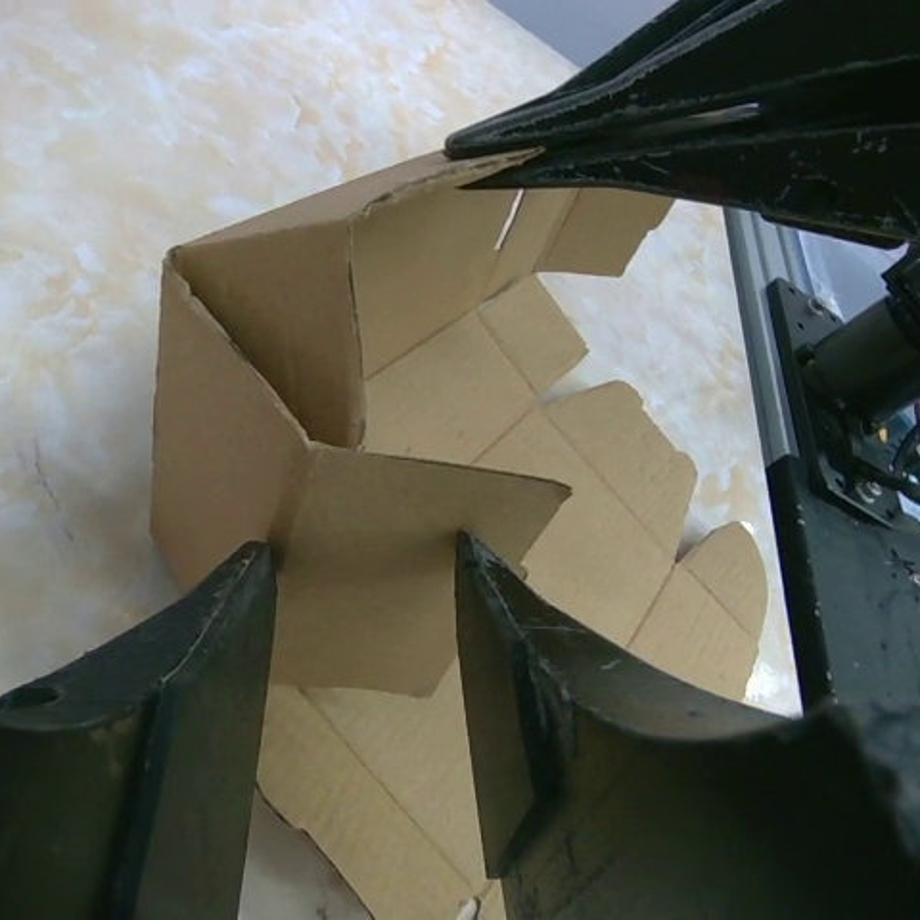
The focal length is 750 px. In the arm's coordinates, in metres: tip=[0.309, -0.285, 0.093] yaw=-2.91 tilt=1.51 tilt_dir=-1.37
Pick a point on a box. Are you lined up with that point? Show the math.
Box: pixel (336, 372)
Going straight down, the gripper lands at: (361, 557)
Offset right in the image ≈ -0.020 m
Offset up in the image ≈ 0.017 m
Image right, in the arm's axes = (cos(yaw), sin(yaw)) = (cos(-2.91), sin(-2.91)) = (-0.973, -0.230)
Image up, in the arm's axes = (-sin(yaw), cos(yaw)) = (0.230, -0.973)
Move = offset right × image right + offset up × image up = -0.020 × (-0.973, -0.230) + 0.017 × (0.230, -0.973) = (0.023, -0.012) m
Target = tip + move = (0.309, -0.285) + (0.023, -0.012) = (0.332, -0.297) m
Distance to move = √(0.023² + (-0.012)²) = 0.026 m
Lined up (within 0.02 m)? 0.026 ≥ 0.02, so no
